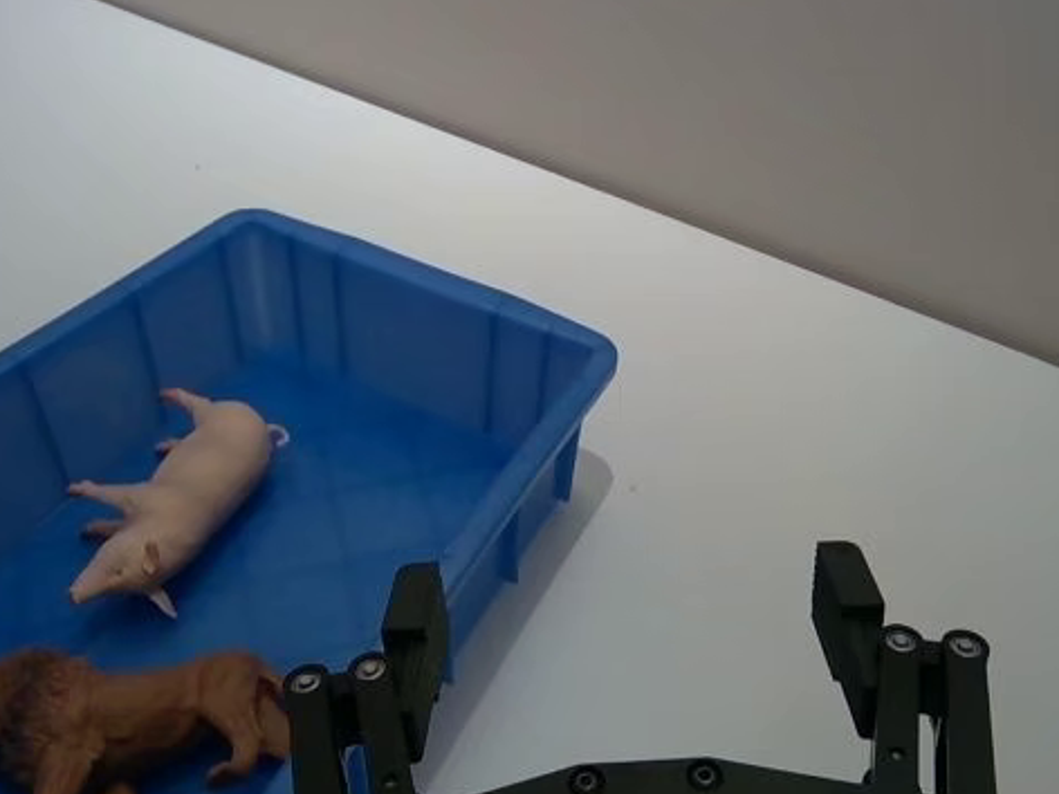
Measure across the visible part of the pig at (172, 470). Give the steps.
Real span ≈ 8.2 cm
Opposite edges: (93, 597), (216, 402)
Apparent span = √((216 − 93)² + (597 − 402)²) = 231 px
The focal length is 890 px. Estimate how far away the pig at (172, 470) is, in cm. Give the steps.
Distance = focal length × real span / apparent span = 890 × 8.2 / 231 = 31.6 cm
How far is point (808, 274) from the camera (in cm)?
52.3
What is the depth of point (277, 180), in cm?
52.9
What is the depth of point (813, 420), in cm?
42.9
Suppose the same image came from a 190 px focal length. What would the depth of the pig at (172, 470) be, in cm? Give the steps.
Distance = focal length × real span / apparent span = 190 × 8.2 / 231 = 6.7 cm
